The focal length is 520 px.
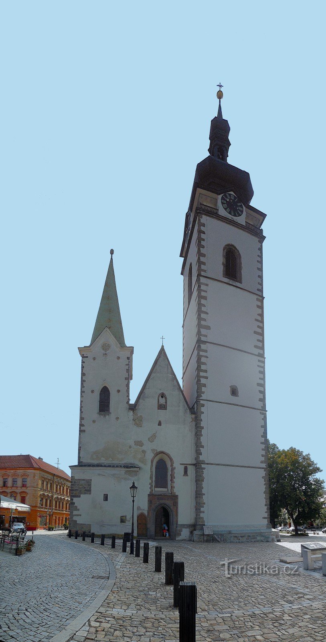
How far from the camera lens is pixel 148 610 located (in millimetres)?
8977

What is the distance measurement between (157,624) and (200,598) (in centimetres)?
235

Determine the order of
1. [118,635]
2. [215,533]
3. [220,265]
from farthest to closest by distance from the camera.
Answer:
[220,265], [215,533], [118,635]

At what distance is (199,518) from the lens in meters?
27.5

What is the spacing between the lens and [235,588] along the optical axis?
37.6 feet

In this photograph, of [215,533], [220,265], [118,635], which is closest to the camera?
[118,635]

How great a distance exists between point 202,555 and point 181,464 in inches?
408

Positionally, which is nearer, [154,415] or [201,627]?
[201,627]

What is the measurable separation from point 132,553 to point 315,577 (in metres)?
7.63

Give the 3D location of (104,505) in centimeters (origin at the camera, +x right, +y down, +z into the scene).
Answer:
(-315, 999, 2841)

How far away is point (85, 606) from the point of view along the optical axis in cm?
896

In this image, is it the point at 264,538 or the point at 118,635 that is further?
the point at 264,538

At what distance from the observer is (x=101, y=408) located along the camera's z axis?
100 feet

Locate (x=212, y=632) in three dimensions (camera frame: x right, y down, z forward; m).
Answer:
(0.73, 4.61, 7.75)

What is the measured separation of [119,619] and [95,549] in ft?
42.6

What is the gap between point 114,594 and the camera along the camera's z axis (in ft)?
33.5

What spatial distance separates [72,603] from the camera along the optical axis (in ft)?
30.1

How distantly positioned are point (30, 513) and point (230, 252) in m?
38.4

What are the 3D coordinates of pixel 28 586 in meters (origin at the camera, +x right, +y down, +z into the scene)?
(-2.86, 5.65, 11.19)

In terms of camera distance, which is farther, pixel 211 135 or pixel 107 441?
pixel 211 135

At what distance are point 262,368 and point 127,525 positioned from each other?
12221mm

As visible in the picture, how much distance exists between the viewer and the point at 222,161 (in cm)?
3525

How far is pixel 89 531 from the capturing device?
28141 mm
